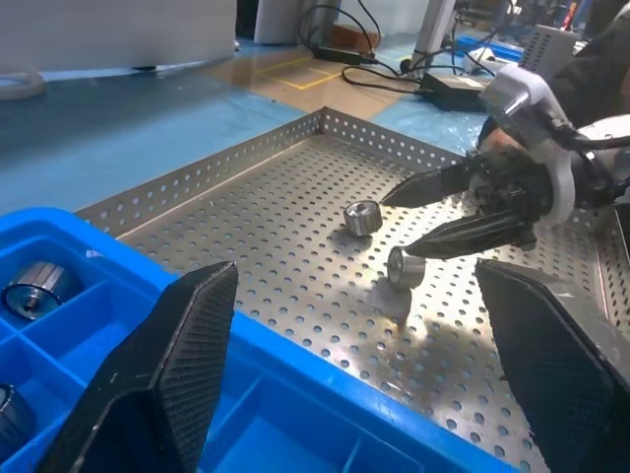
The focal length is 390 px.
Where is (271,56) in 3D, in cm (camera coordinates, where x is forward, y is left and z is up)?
(92.5, 9.6, 43.8)

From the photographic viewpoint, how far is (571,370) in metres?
0.066

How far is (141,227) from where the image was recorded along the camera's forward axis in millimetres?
350

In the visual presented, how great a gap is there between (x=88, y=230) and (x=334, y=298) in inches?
7.24

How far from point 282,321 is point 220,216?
0.475 feet

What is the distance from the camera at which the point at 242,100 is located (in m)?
0.663

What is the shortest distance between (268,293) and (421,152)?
34.6 cm

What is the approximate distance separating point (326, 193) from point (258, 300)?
0.640 ft

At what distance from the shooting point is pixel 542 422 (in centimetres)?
7.4

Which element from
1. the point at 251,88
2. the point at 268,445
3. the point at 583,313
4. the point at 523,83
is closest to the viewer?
the point at 583,313

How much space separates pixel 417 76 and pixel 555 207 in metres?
0.808

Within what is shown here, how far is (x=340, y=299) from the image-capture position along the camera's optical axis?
0.317m

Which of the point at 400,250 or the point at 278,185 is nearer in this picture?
the point at 400,250

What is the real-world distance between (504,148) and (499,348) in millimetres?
256

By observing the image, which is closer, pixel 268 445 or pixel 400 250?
pixel 268 445

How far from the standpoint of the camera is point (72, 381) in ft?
0.614

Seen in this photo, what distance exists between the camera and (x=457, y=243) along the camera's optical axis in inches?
11.37

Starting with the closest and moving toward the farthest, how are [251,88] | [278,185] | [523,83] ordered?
[523,83] < [278,185] < [251,88]

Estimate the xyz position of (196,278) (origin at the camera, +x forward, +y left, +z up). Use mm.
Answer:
(90, 26, -9)

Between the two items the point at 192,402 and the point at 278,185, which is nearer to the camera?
the point at 192,402

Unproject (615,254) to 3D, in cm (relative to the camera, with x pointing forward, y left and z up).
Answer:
(39.9, -31.8, -1.5)

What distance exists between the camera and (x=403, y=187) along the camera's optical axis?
353 millimetres

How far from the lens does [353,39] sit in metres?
1.034
